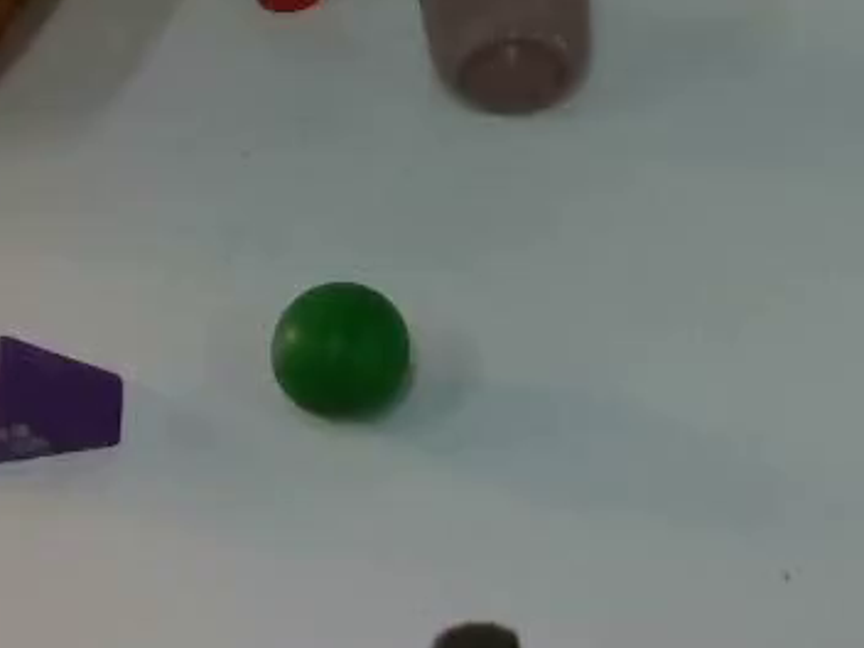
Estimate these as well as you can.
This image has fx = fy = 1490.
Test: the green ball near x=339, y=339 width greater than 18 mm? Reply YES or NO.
YES
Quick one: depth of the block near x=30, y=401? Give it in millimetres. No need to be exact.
466 mm
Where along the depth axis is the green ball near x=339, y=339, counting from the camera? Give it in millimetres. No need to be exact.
466 mm
